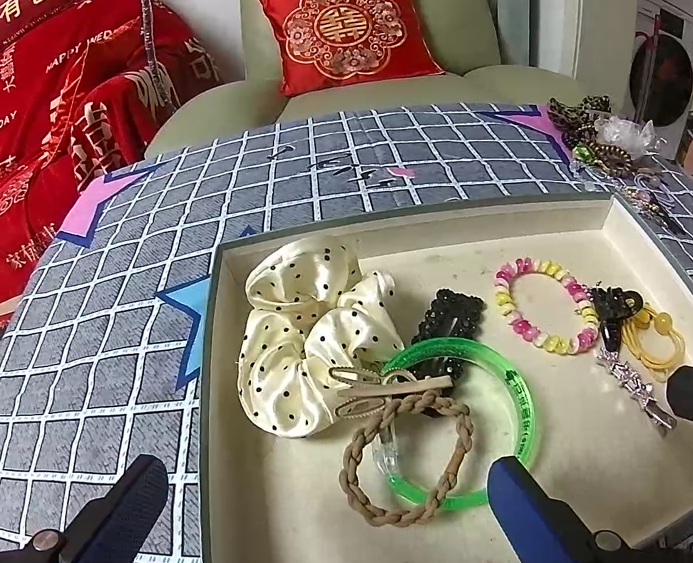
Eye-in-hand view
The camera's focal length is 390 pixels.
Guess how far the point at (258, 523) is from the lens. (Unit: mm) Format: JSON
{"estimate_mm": 139}
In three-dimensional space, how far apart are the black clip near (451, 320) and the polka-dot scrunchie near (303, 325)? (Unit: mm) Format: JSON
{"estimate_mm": 79}
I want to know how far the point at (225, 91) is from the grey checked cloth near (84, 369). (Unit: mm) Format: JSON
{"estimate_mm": 767}
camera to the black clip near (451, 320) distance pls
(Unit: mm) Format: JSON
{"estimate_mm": 201}
